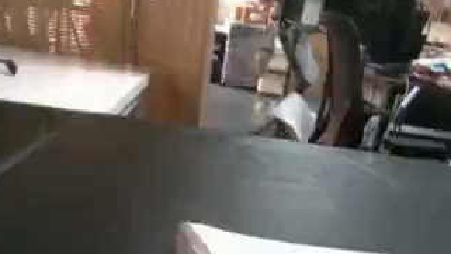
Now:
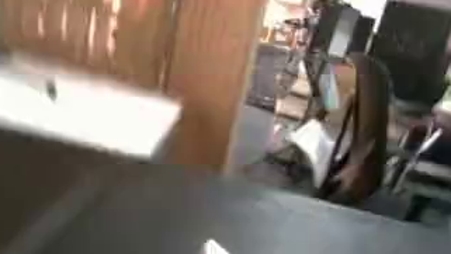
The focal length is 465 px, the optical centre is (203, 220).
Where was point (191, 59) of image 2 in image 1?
[155, 29]
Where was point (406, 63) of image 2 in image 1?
[378, 22]
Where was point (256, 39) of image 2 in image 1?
out of view
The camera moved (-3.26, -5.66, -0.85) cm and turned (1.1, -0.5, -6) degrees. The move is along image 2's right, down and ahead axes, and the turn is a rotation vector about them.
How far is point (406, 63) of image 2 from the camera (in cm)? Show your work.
In image 1: (378, 22)
Lens distortion: small
With the camera's turn undone = (378, 22) rotated by (-1.1, 0.5, 6) degrees = (401, 51)
Disparity in y = 51 − 63 = -12 px
Pixels from centre = 51 − 220 = -169 px
Depth = (focal length × move down − pixels from centre × move ahead) / disparity = (465 × (-5.66) − (-169) × (-0.85)) / (-12) = (-2631.9 − 143.65) / (-12) = -2775.55 / (-12) = 231.3 cm
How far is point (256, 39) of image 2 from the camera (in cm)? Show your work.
In image 1: out of view, so can't triangulate
Estimated depth ≈ 98.2 cm
